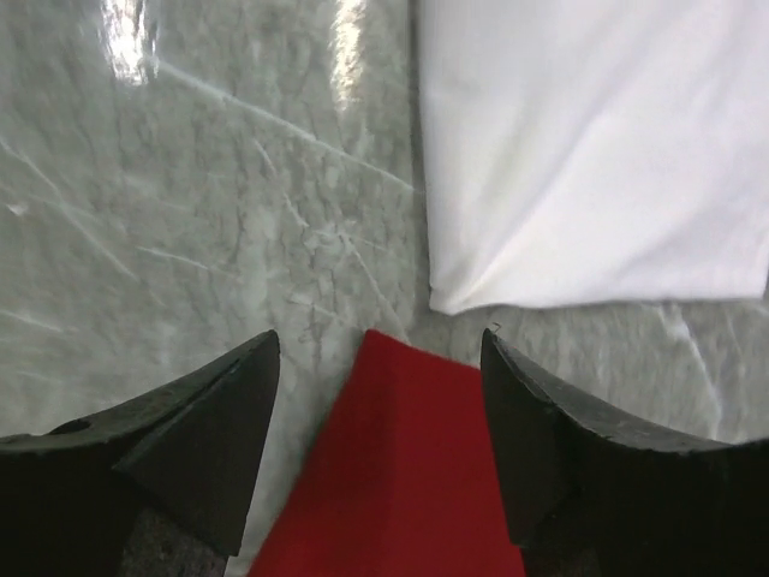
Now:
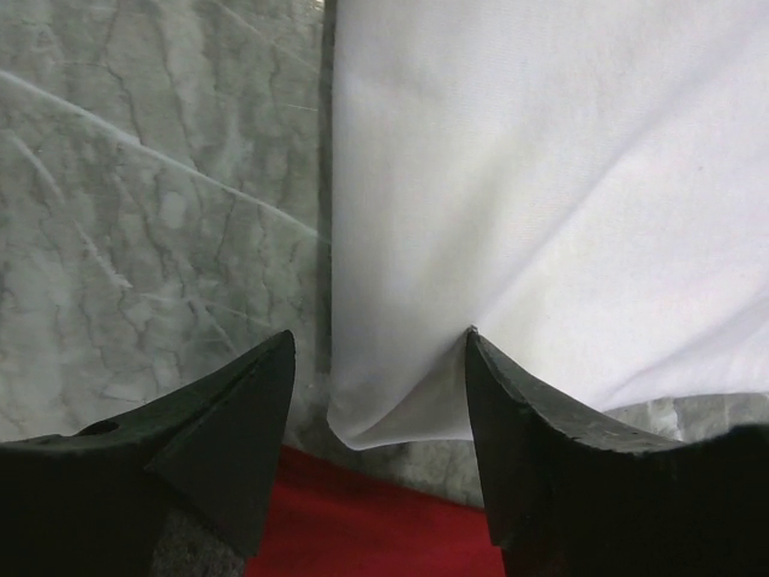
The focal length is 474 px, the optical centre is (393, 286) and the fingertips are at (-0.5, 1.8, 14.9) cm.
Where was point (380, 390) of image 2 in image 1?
[465, 272]
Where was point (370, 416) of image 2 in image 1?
[461, 290]
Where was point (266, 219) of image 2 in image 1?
[382, 180]
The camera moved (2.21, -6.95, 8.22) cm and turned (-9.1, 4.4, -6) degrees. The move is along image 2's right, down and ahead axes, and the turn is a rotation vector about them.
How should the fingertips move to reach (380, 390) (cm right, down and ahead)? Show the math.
Same point in image 1: (465, 272)
Lens distortion: small
Corrected for the turn = (465, 272) rotated by (9.1, -4.4, 6) degrees = (434, 202)
Shift in y = 202 − 390 = -188 px
Pixels from centre = 202 − 286 = -84 px
Depth = (focal length × move down − pixels from centre × move ahead) ÷ shift = (474 × (-6.95) − (-84) × 8.22) ÷ (-188) = (-3294.3 − (-690.48)) ÷ (-188) = -2603.82 ÷ (-188) = 13.9 cm
Right of the camera = (x − centre x) × depth ÷ focal length = (380 − 393) × 13.9 ÷ 474 = -0.4 cm
Down from the camera = (y − centre y) × depth ÷ focal length = (390 − 286) × 13.9 ÷ 474 = 3.0 cm
From the fingertips = (right, down, depth) − fingertips = (-0.4, 3.0, 13.9) − (-0.5, 1.8, 14.9) = (0.1, 1.2, -1.0) cm
Would the fingertips close on that exact spot? yes
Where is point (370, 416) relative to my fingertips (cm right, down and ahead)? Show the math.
Same point in image 1: (461, 290)
Lens distortion: small
Corrected for the turn = (461, 290) rotated by (9.1, -4.4, 6) degrees = (428, 220)
Shift in y = 220 − 416 = -196 px
Pixels from centre = 220 − 286 = -66 px
Depth = (focal length × move down − pixels from centre × move ahead) ÷ shift = (474 × (-6.95) − (-66) × 8.22) ÷ (-196) = (-3294.3 − (-542.52)) ÷ (-196) = -2751.78 ÷ (-196) = 14.0 cm
Right of the camera = (x − centre x) × depth ÷ focal length = (370 − 393) × 14.0 ÷ 474 = -0.7 cm
Down from the camera = (y − centre y) × depth ÷ focal length = (416 − 286) × 14.0 ÷ 474 = 3.8 cm
From the fingertips = (right, down, depth) − fingertips = (-0.7, 3.8, 14.0) − (-0.5, 1.8, 14.9) = (-0.2, 2.0, -0.9) cm
Would the fingertips close on that exact spot? yes
